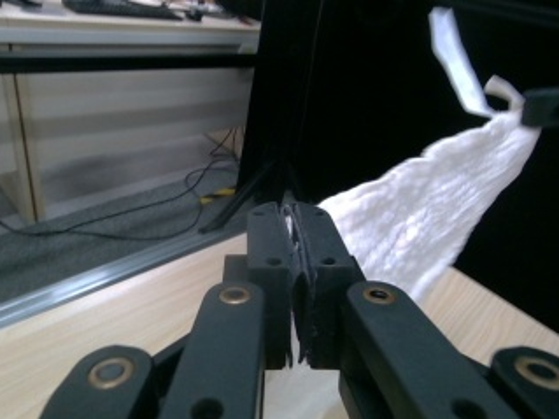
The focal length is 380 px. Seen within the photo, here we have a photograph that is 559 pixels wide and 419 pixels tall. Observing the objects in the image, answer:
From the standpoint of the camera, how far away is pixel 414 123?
117.6 centimetres

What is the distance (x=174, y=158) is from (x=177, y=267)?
5.533ft

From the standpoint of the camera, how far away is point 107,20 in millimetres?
1035

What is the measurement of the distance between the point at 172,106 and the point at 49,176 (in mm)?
658

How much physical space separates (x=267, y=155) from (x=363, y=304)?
147.4 cm

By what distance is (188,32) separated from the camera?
3.893 feet

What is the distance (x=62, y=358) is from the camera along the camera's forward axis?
36.0cm

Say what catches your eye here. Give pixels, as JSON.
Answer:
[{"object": "towel", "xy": [428, 205]}]

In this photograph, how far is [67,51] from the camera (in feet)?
3.137

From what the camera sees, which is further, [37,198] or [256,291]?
[37,198]

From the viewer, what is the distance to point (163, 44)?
3.832 feet

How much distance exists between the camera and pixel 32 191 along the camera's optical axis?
52.53 inches

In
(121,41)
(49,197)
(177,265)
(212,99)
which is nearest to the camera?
(177,265)

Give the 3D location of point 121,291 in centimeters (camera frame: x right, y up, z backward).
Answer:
(-19.1, -10.0, -44.5)

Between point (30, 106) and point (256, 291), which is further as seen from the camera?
point (30, 106)

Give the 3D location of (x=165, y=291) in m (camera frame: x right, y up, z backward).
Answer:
(-0.142, -0.102, -0.462)

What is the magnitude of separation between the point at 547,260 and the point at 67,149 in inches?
61.56

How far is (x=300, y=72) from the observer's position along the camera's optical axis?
1.319 metres
